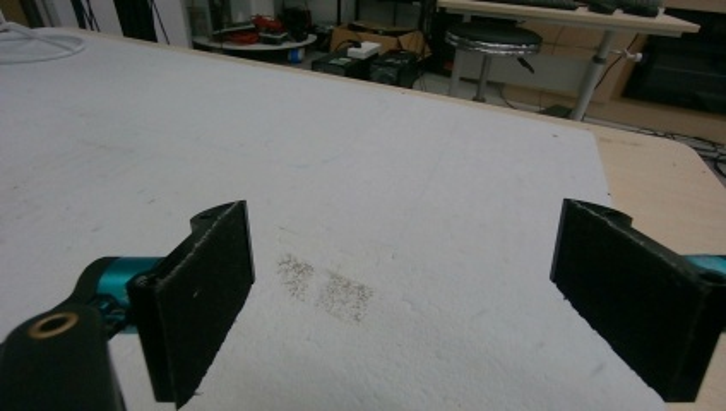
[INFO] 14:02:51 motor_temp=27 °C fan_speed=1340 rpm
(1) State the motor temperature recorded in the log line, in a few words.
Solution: 27 °C
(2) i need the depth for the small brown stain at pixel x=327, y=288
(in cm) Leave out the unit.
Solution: 17.6
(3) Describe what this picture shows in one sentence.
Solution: Two black gripper jaws are held open over a table with a white covering marked by brownish specks, with a stool, a desk and assorted equipment in the background.
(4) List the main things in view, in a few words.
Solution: Gripper jaws, white-covered table, stool, desk, cables
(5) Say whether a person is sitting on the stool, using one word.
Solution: No
